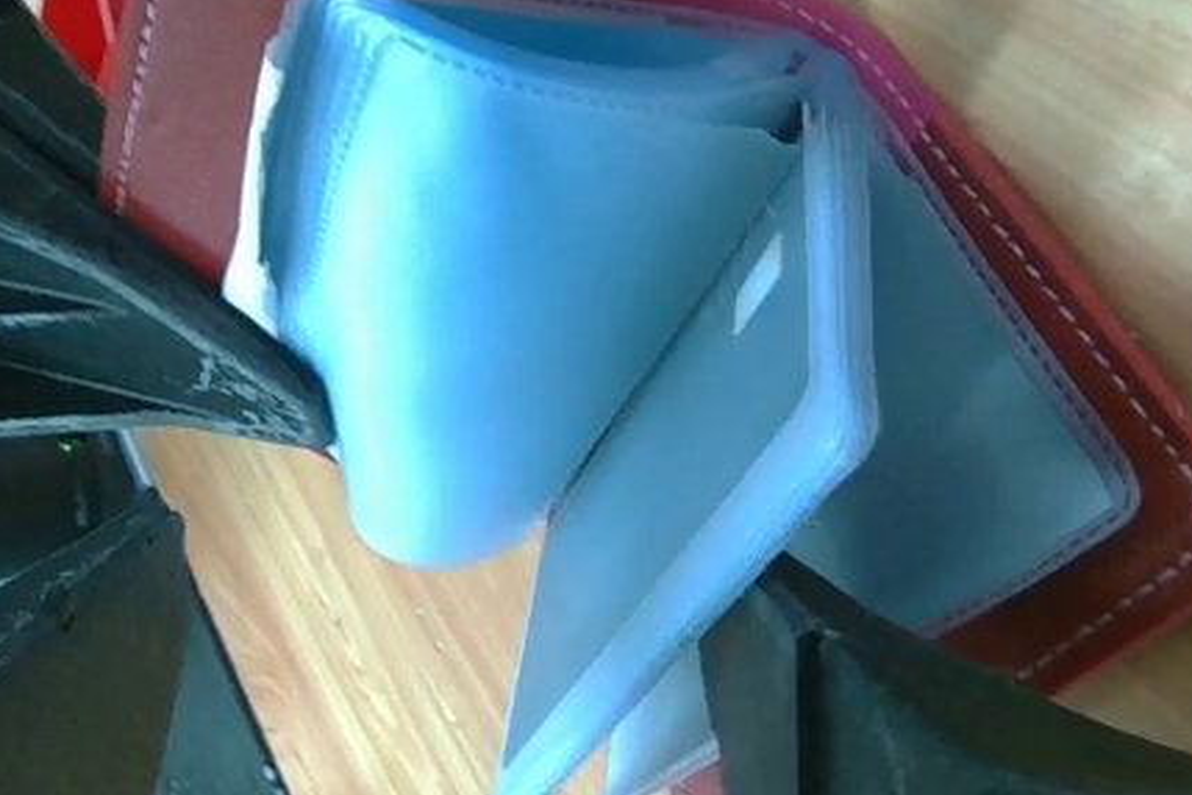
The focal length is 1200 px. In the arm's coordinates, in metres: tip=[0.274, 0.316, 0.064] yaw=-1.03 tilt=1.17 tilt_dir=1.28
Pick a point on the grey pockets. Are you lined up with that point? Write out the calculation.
Grey pockets: pixel (515, 312)
Spot straight below the gripper: (575, 510)
Gap right in the image ≈ 0.010 m, after correcting for the viewing angle (in raw pixels, the point is left of the landing spot)
Gap up in the image ≈ 0.028 m
Image right, in the arm's axes = (cos(yaw), sin(yaw)) = (cos(-1.03), sin(-1.03)) = (0.515, -0.857)
Image up, in the arm's axes = (-sin(yaw), cos(yaw)) = (0.857, 0.515)
Move = gap right * image right + gap up * image up = 0.010 * (0.515, -0.857) + 0.028 * (0.857, 0.515) = (0.029, 0.006) m
Goal = tip + move = (0.274, 0.316) + (0.029, 0.006) = (0.303, 0.322) m
Distance to move = sqrt(0.029^2 + 0.006^2) = 0.030 m
Lined up (within 0.02 m)? 0.030 >= 0.02, so no
